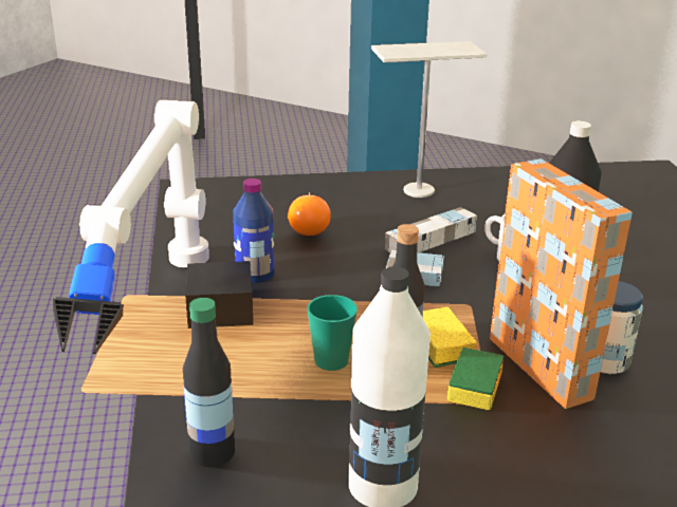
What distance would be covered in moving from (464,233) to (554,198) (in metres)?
0.537

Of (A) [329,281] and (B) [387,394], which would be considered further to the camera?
(A) [329,281]

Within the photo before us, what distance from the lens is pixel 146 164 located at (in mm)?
1369

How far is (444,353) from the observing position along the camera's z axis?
1.311 meters

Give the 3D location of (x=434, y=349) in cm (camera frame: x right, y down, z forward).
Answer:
(14.5, 14.5, 130.9)

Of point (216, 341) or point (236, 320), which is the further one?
point (236, 320)

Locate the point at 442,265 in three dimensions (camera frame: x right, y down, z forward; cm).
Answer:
(18.9, 2.2, 157.1)

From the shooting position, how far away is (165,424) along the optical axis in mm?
1195

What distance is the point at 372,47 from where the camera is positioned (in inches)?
68.74

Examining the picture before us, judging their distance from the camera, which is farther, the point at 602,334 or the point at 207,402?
the point at 602,334

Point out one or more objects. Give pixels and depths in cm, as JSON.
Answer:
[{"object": "sponge", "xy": [446, 337], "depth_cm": 132.9}, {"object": "cup", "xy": [331, 333], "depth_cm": 126.5}, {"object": "bottle", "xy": [254, 231], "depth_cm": 148.3}]

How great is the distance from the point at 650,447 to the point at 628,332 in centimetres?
17.9

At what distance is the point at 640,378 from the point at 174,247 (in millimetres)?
824

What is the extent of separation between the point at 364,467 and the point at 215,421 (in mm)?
198

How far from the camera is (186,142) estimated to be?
4.812ft

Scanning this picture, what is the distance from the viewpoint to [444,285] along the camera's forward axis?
5.038 ft

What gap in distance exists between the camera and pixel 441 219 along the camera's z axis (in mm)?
1683

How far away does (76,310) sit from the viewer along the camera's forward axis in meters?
1.174
